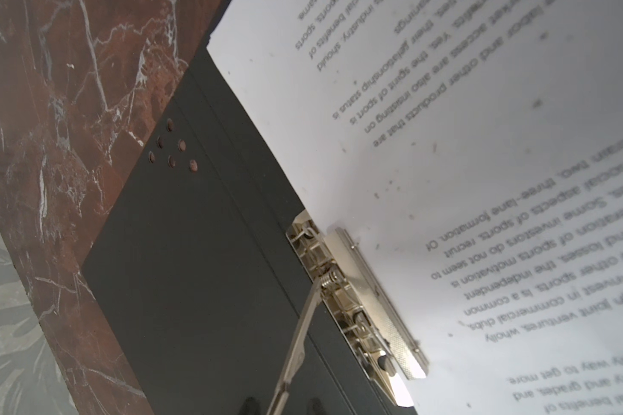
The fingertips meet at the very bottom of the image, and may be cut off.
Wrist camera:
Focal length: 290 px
Q: sideways move needed to align with the metal spine clip at column 359, row 299?
A) left: 3.8 centimeters
B) right: 3.8 centimeters
A: B) right: 3.8 centimeters
Q: Determine the vertical component, in the gripper camera image, of the metal spine clip at column 359, row 299's offset from the gripper's pointing line.
A: up: 0.8 centimeters
